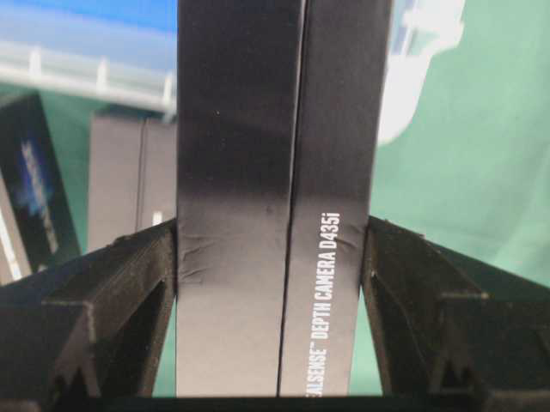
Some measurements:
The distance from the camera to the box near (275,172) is 13.3 centimeters.
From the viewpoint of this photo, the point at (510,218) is 45.6 centimeters away.
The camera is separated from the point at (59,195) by 43.2 centimeters.
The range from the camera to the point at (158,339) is 13.7 centimeters.
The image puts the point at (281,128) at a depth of 12.9 centimeters.
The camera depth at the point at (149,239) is 13.3 centimeters.
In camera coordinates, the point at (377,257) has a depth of 13.6 centimeters.
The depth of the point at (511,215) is 45.5 centimeters.
